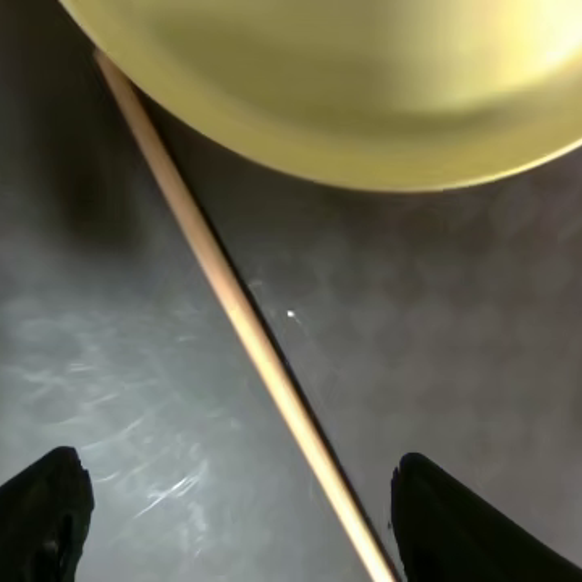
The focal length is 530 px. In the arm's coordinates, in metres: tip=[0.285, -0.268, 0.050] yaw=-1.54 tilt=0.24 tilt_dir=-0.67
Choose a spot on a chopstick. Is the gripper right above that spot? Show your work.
Chopstick: pixel (236, 307)
Spot straight below the gripper: (206, 357)
Gap right in the image ≈ 0.008 m
Gap up in the image ≈ 0.015 m
Image right, in the arm's axes = (cos(yaw), sin(yaw)) = (cos(-1.54), sin(-1.54)) = (0.031, -1.000)
Image up, in the arm's axes = (-sin(yaw), cos(yaw)) = (1.000, 0.031)
Move = gap right · image right + gap up · image up = 0.008 · (0.031, -1.000) + 0.015 · (1.000, 0.031) = (0.015, -0.008) m
New position = tip + move = (0.285, -0.268) + (0.015, -0.008) = (0.300, -0.276) m
Distance to move = √(0.015² + (-0.008)²) = 0.017 m
Lined up (within 0.02 m)? 0.017 < 0.02, so yes
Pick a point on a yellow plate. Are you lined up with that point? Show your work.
Yellow plate: pixel (398, 80)
Spot straight below the gripper: (206, 357)
Gap right in the image ≈ 0.048 m
Gap up in the image ≈ 0.074 m
Image right, in the arm's axes = (cos(yaw), sin(yaw)) = (cos(-1.54), sin(-1.54)) = (0.031, -1.000)
Image up, in the arm's axes = (-sin(yaw), cos(yaw)) = (1.000, 0.031)
Move = gap right · image right + gap up · image up = 0.048 · (0.031, -1.000) + 0.074 · (1.000, 0.031) = (0.075, -0.046) m
New position = tip + move = (0.285, -0.268) + (0.075, -0.046) = (0.360, -0.314) m
Distance to move = √(0.075² + (-0.046)²) = 0.088 m
Lined up (within 0.02 m)? 0.088 ≥ 0.02, so no
